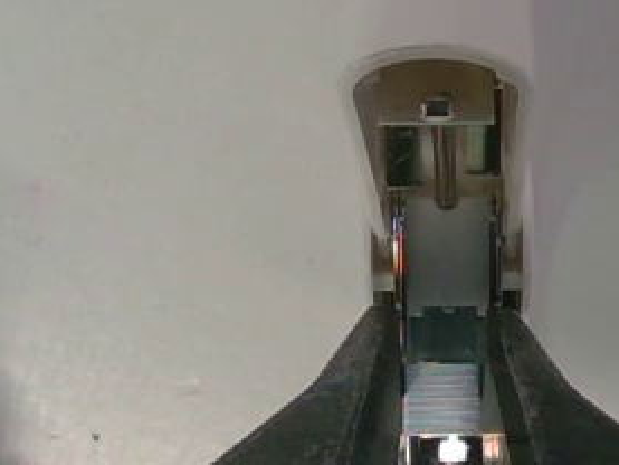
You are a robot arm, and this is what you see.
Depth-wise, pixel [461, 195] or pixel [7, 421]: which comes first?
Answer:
I'd say pixel [461, 195].
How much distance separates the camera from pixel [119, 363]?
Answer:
The depth is 18.4 cm.
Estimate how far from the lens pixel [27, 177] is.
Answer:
Maybe 18.1 cm.
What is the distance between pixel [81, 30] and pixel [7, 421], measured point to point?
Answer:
About 7.4 cm, straight-line.
